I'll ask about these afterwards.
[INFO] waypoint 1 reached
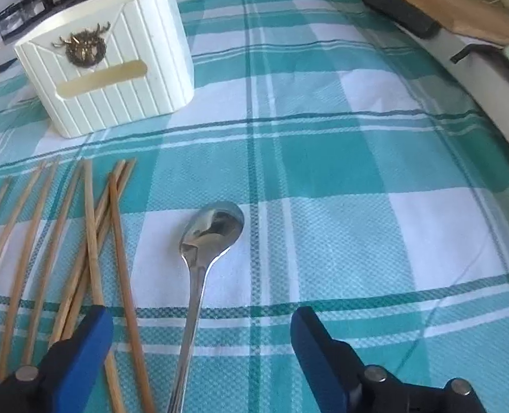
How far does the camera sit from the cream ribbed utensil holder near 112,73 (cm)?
25.6 cm
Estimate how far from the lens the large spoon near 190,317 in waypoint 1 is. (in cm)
16.5 cm
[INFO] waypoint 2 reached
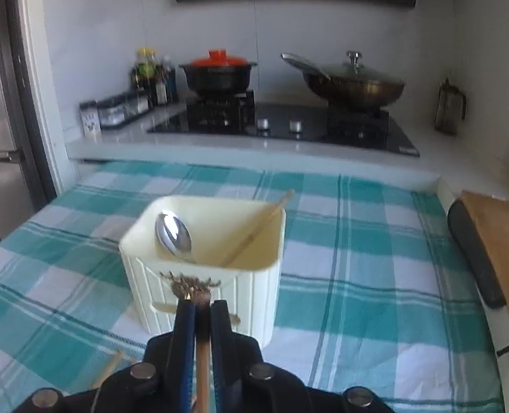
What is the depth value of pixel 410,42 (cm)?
97.1 cm
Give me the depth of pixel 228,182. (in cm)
70.2 cm
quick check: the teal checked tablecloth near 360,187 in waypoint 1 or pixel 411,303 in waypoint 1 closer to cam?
Pixel 411,303 in waypoint 1
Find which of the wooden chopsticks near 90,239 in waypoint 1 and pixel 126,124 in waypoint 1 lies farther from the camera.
Pixel 126,124 in waypoint 1
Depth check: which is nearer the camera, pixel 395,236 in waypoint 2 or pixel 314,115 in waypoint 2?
Pixel 395,236 in waypoint 2
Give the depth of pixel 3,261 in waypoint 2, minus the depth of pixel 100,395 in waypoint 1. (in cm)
29.9 cm
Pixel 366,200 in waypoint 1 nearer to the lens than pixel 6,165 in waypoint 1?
Yes
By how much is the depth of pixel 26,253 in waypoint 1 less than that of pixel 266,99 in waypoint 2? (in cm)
101.9 cm
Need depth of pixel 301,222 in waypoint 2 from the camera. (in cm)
56.4 cm
